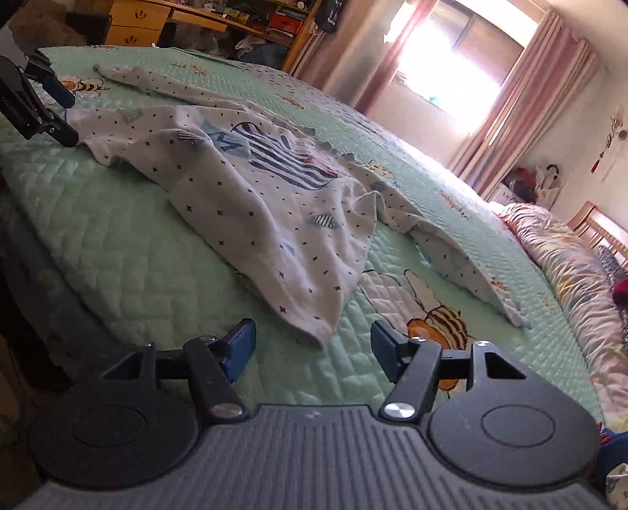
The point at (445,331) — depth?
25.1cm from the camera.
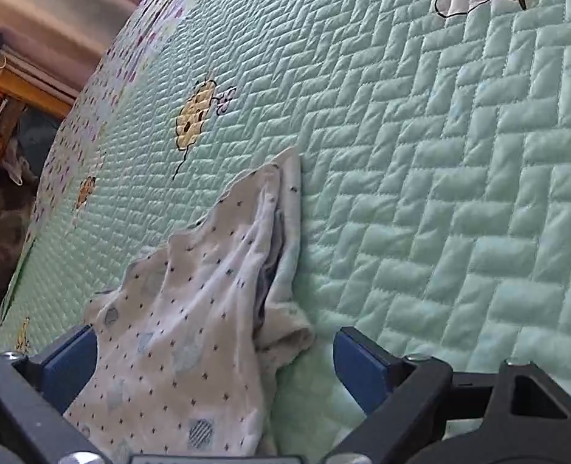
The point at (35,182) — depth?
217.2cm from the camera.
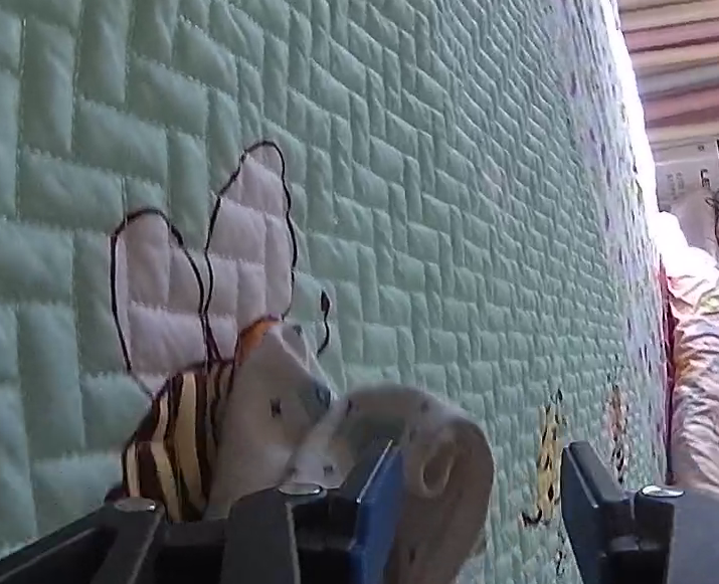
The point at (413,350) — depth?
29.4cm from the camera.
